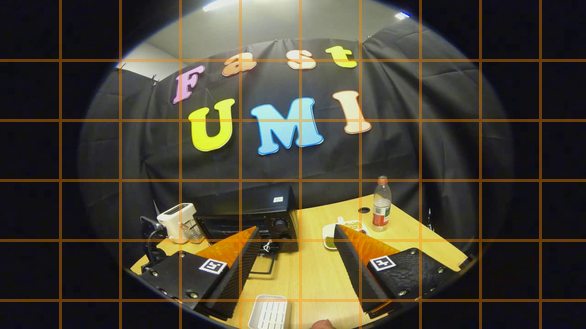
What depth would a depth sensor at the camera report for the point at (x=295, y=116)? 68.4 cm
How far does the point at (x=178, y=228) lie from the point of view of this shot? 43.7 cm
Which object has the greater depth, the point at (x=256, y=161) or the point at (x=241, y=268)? the point at (x=256, y=161)
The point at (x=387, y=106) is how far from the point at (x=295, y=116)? 55.8 cm
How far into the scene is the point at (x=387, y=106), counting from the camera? 67.0 cm
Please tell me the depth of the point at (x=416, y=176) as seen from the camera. 66.7 cm
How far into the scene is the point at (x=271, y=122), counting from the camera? 68.8 cm
